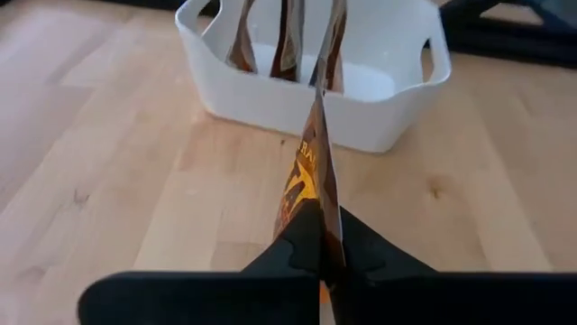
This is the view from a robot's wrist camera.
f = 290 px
> Distance of the point at (26,114) from the lens? No need to be exact. Answer in a sentence.
The depth is 9 inches.
> Work out how far the point at (555,119) is from the point at (396,114). No need to be exact. Answer in a sentence.
My estimate is 9 inches.
> Tell me if the point at (396,114) is farther away than the point at (555,119). True or false?
false
> Tell me the distance from the viewpoint to the point at (36,162). No need to be exact. Answer in a sentence.
The point at (36,162) sits about 8 inches away.
> What's the camera depth reading for the point at (415,64)? No need to be exact. Tell me briefly.
10 inches from the camera.
> How distant is the point at (36,162) from the point at (75,284)? No need to be exact. Tell me briefly.
Just about 4 inches.
> Is the point at (251,232) less than 17 inches away from where the picture was taken? True or false?
true
